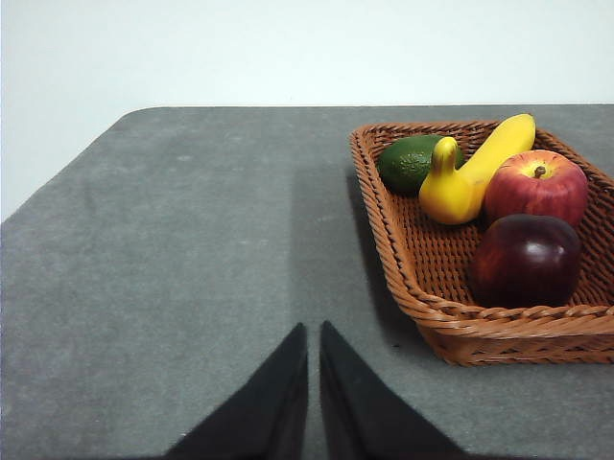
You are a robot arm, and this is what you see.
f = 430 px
Prompt: Camera distance of the surface at column 540, row 334? Reply in plain English.
Response: About 21.1 cm.

Prompt: Camera distance of the surface at column 288, row 69? Reply in plain English.
Response: About 68.2 cm.

Prompt: Camera distance of the surface at column 326, row 240? Reply in plain English.
Response: About 38.0 cm.

Prompt: Camera distance of the surface at column 252, row 195? Reply in plain English.
Response: About 45.1 cm.

Prompt: Camera distance of the surface at column 578, row 303? Reply in plain English.
Response: About 29.8 cm.

Prompt: Camera distance of the surface at column 446, row 383? Reply in plain English.
Response: About 25.4 cm.

Prompt: Report the depth value at the surface at column 494, row 413. Reply in plain English.
Response: Approximately 23.7 cm.

